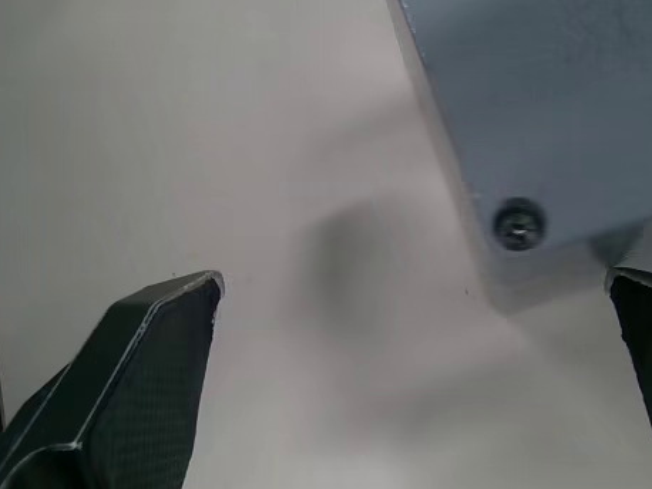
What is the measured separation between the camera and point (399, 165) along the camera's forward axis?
14.5cm

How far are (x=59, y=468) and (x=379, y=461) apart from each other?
8.1 cm

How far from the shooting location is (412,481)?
0.121 meters

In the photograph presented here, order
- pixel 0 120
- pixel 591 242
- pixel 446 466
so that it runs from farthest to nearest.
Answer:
pixel 0 120 > pixel 446 466 > pixel 591 242

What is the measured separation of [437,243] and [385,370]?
0.033 m

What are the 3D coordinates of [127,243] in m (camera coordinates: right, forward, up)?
(-0.057, 0.164, 0.000)

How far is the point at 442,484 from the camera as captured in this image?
11.9cm

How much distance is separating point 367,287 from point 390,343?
1.5 cm

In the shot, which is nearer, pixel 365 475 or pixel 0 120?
pixel 365 475

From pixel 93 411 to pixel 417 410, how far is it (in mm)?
82

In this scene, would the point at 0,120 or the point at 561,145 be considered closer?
the point at 561,145

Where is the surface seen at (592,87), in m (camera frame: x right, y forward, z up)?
(0.043, 0.086, 0.025)

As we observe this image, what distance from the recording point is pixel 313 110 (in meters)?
0.157

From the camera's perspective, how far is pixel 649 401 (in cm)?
8.3

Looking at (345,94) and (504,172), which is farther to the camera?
(345,94)

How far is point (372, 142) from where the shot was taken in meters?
0.149

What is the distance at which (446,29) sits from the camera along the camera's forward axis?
0.314 ft

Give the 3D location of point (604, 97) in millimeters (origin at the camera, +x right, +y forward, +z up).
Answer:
(44, 85, 23)

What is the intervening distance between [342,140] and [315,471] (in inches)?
3.31

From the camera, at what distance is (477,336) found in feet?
0.414

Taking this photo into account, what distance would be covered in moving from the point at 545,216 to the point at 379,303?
0.195 ft

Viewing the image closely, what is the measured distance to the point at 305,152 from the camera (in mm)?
154

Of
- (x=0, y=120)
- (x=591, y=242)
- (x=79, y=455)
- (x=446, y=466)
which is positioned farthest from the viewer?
(x=0, y=120)
